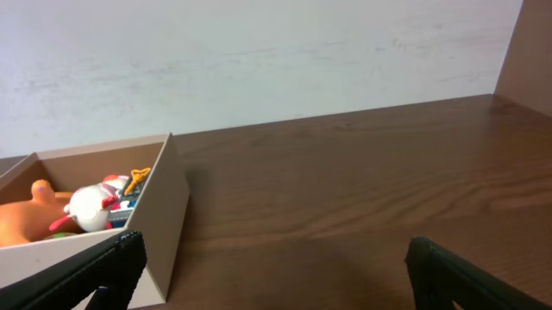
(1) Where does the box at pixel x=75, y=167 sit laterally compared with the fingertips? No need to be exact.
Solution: 272 mm left.
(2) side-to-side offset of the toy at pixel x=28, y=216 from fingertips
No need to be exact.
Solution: 248 mm left.
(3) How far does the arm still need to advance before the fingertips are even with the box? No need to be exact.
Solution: 263 mm.
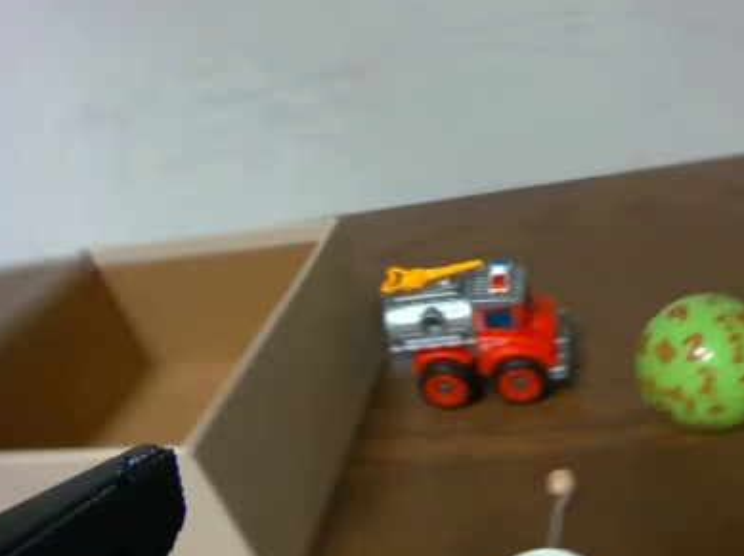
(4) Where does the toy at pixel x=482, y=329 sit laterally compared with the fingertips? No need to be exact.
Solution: 7 mm right.
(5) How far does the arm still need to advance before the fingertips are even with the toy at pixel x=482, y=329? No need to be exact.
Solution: 222 mm.
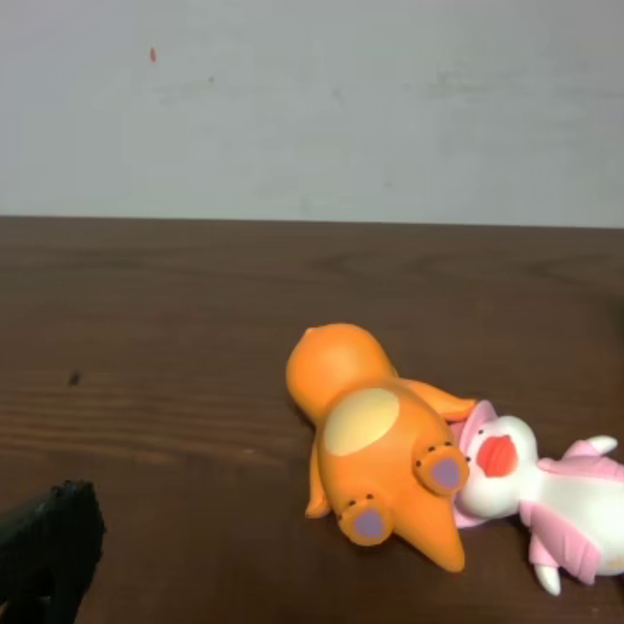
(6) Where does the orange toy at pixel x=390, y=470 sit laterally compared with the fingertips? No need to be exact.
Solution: 14 mm right.
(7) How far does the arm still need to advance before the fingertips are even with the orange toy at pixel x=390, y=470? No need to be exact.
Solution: 119 mm.
